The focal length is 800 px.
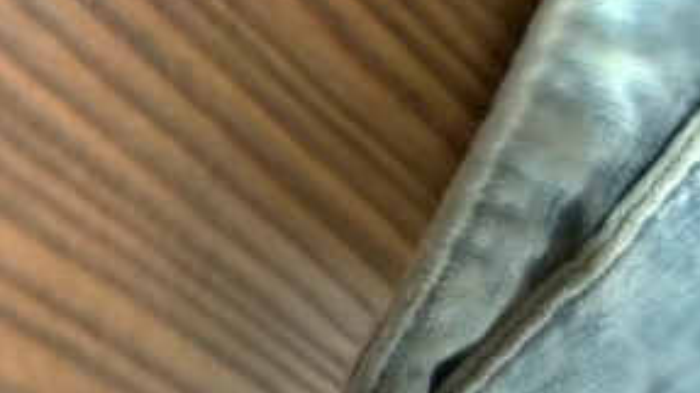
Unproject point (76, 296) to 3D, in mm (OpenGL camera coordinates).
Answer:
(-51, -19, -152)

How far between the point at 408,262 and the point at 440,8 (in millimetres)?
54

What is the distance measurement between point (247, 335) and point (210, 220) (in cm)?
2.9

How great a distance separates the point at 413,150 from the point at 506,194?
0.02 m

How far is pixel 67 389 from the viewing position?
16.2 cm

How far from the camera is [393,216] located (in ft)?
0.53

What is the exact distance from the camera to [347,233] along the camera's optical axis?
0.16m

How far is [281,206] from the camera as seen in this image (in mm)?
152

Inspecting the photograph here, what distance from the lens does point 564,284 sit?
157 mm

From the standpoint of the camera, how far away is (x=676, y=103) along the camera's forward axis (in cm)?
15.3

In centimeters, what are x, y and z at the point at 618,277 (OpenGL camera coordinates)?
(5.6, -1.7, -16.3)

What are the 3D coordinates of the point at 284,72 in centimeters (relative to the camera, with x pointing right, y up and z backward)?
(-1.1, 2.2, -13.9)

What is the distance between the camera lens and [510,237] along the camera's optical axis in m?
0.15

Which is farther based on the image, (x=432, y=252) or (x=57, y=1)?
(x=432, y=252)

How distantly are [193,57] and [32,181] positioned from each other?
0.116 feet

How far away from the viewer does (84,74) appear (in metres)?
0.13

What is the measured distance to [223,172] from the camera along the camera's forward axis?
0.15 meters

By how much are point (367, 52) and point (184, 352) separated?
72 mm

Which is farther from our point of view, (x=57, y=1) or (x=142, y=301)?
(x=142, y=301)
